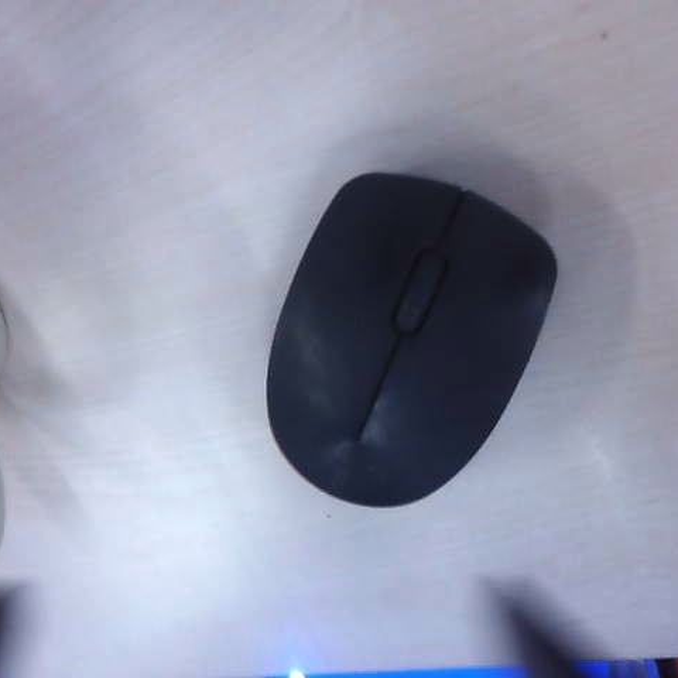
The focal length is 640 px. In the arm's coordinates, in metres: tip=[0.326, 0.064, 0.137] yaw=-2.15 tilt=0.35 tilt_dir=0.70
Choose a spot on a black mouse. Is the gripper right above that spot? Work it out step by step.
Black mouse: pixel (417, 300)
Spot straight below the gripper: (383, 369)
Offset right in the image ≈ 0.006 m
Offset up in the image ≈ 0.017 m
Image right, in the arm's axes = (cos(yaw), sin(yaw)) = (cos(-2.15), sin(-2.15)) = (-0.547, -0.837)
Image up, in the arm's axes = (-sin(yaw), cos(yaw)) = (0.837, -0.547)
Move = offset right · image right + offset up · image up = 0.006 · (-0.547, -0.837) + 0.017 · (0.837, -0.547) = (0.011, -0.014) m
Goal = tip + move = (0.326, 0.064) + (0.011, -0.014) = (0.337, 0.050) m
Distance to move = √(0.011² + (-0.014)²) = 0.018 m
Lined up (within 0.02 m)? 0.018 < 0.02, so yes
